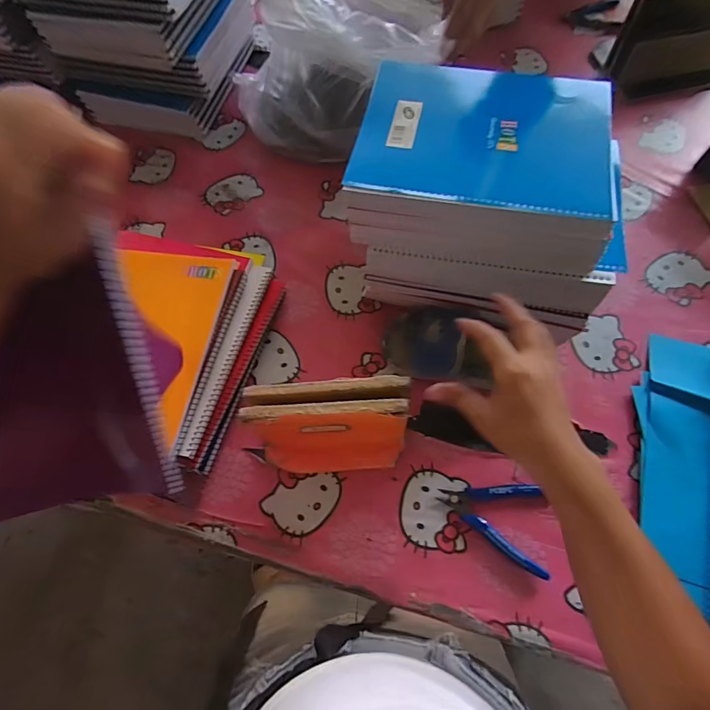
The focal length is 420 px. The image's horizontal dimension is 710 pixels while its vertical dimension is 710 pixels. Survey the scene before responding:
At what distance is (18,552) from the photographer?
3.377 ft

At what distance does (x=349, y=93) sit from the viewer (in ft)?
1.896

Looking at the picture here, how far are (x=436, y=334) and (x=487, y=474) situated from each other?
0.537 ft

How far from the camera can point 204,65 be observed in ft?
2.066

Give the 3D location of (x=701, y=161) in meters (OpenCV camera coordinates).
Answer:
(0.505, -0.282, 0.611)

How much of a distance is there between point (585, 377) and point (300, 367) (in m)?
0.343

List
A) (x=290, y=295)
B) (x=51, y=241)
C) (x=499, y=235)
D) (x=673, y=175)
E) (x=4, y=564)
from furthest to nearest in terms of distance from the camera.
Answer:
(x=4, y=564) > (x=673, y=175) > (x=290, y=295) > (x=499, y=235) > (x=51, y=241)

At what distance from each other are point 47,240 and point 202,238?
41.2 cm

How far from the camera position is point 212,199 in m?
0.645

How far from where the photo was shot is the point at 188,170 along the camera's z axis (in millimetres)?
671

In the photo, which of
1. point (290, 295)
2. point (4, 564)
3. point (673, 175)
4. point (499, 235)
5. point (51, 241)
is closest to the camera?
point (51, 241)

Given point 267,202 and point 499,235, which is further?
point 267,202

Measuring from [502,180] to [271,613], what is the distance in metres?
0.599

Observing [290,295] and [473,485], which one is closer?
[473,485]

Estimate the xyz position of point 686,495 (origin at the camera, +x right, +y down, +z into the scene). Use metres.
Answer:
(0.339, 0.143, 0.428)

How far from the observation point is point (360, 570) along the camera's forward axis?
427 mm

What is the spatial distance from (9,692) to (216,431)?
1.125 m

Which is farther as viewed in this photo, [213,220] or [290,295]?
[213,220]

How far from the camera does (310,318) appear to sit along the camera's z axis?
0.551m

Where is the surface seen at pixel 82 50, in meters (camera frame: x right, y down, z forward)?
(-0.400, -0.447, 0.615)

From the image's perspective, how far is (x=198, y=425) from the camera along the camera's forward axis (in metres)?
0.460

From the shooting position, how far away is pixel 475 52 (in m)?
0.744
